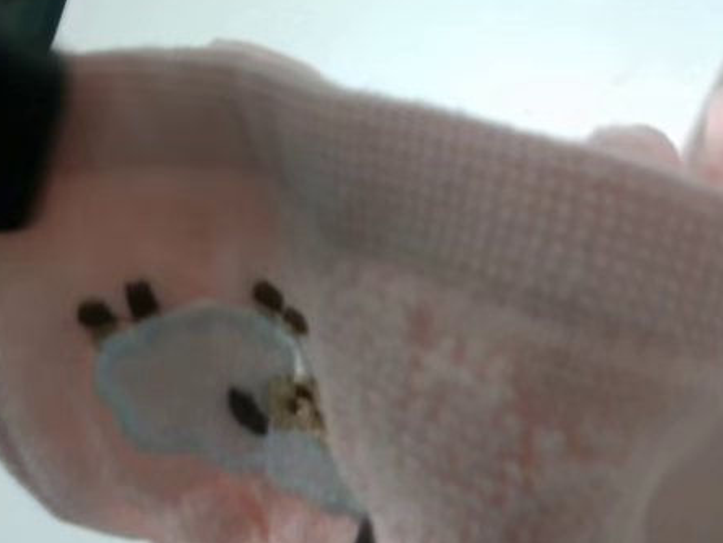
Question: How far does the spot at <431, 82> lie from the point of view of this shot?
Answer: 11.9 in.

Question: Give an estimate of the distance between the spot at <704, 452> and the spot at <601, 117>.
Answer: 3.5 in.

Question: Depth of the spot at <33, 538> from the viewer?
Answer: 18.4 in.

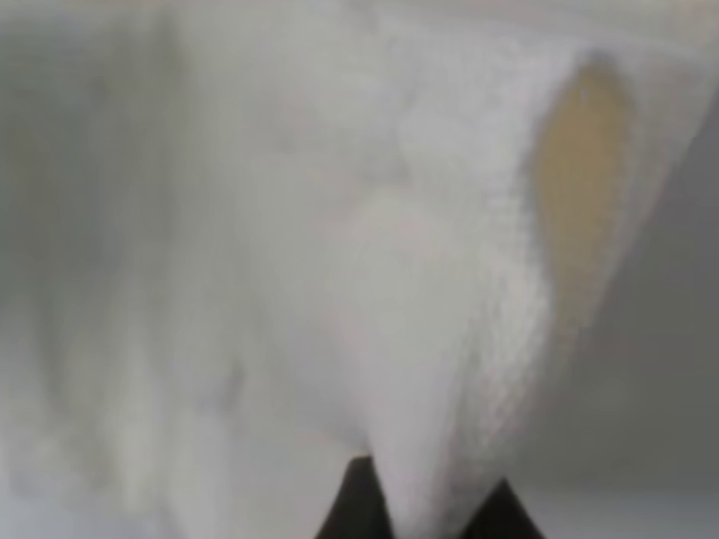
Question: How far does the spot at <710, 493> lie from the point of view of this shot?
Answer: 6.9 in.

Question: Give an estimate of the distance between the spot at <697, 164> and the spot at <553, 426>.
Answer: 2.3 in.

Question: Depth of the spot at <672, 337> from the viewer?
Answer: 6.6 in.

